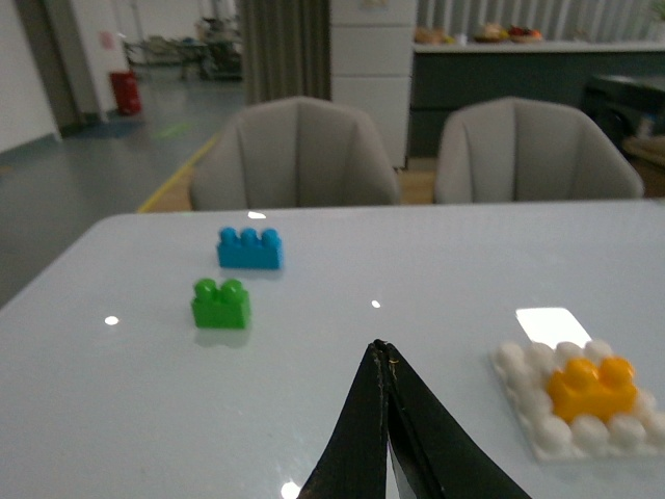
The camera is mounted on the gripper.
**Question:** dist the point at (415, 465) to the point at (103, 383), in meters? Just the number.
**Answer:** 0.462

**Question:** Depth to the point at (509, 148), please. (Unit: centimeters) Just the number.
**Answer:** 106.5

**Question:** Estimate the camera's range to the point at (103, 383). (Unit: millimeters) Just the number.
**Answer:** 437

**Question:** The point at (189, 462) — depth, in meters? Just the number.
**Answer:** 0.355

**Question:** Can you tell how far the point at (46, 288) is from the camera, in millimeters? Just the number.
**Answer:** 602

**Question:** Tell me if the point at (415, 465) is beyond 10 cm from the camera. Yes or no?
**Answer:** no

